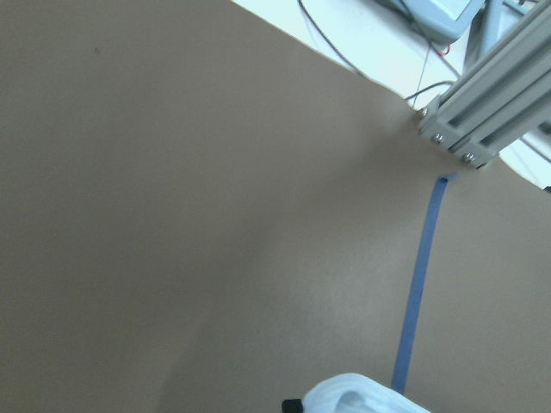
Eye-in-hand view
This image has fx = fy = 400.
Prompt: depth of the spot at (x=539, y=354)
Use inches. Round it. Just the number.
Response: 12

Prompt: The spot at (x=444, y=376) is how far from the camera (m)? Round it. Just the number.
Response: 0.26

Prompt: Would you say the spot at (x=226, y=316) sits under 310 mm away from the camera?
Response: yes

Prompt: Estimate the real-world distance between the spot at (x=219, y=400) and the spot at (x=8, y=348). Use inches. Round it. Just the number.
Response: 4

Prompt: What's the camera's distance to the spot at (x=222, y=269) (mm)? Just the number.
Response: 243

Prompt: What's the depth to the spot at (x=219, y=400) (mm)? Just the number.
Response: 211

